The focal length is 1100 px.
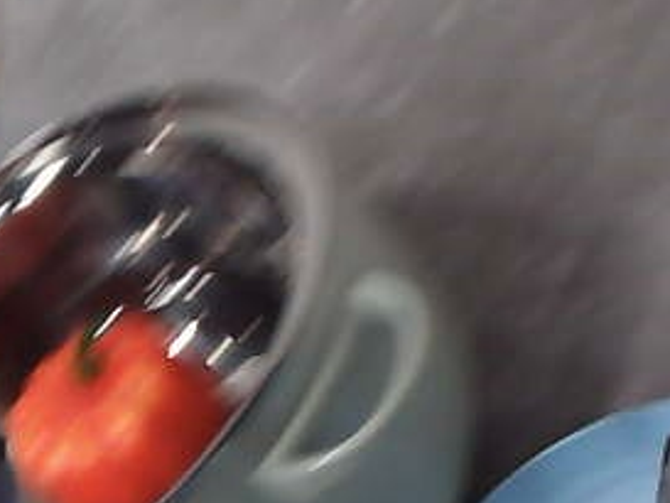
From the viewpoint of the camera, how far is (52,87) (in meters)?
0.847

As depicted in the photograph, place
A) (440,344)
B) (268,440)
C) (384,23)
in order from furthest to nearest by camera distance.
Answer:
1. (384,23)
2. (440,344)
3. (268,440)

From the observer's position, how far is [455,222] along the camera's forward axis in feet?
1.736

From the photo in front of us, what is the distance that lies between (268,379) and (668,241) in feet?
0.692

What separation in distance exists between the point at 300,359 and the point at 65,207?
8.00 inches

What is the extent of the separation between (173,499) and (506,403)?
17.8cm

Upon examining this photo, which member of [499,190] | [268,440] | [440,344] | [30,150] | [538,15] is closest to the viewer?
[268,440]

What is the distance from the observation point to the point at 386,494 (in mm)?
351

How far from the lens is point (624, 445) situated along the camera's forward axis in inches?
15.14

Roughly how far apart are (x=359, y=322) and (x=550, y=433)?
12.1cm

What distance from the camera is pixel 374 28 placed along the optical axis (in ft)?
2.213

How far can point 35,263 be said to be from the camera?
501 millimetres

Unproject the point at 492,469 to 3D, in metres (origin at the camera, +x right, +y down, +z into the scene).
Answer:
(0.061, 0.085, 0.428)

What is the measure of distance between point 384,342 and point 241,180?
4.83 inches

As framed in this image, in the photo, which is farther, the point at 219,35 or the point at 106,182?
the point at 219,35

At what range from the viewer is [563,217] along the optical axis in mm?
496

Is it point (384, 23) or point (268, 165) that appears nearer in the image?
point (268, 165)

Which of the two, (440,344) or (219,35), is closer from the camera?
(440,344)

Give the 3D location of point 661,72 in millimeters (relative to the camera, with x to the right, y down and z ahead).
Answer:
(154, -85, 524)

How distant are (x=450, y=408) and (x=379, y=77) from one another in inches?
11.53

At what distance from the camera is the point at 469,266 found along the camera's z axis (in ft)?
1.653

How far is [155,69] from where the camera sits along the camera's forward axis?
2.560 ft

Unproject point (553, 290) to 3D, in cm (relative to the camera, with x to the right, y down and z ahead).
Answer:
(9.3, 1.7, 47.1)
